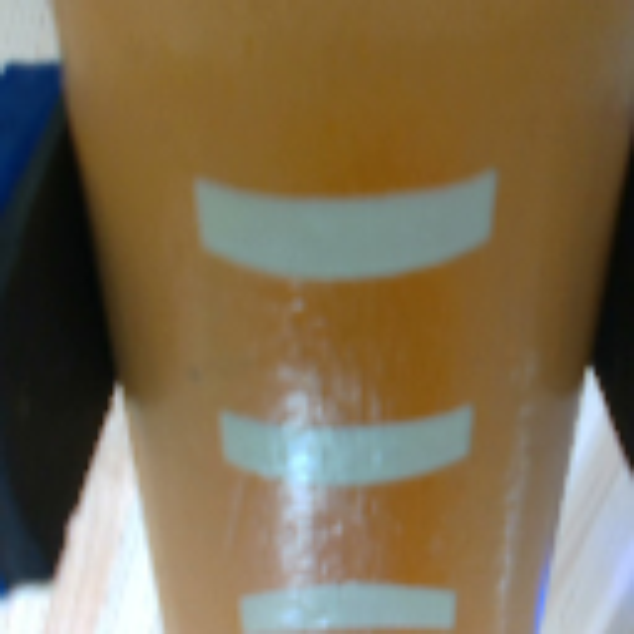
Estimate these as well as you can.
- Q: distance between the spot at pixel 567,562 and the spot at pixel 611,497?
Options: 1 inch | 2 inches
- 2 inches
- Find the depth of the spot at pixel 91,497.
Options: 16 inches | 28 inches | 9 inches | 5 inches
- 16 inches
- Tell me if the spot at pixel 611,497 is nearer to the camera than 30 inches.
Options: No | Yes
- Yes
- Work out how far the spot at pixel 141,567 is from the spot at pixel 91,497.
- 2 inches
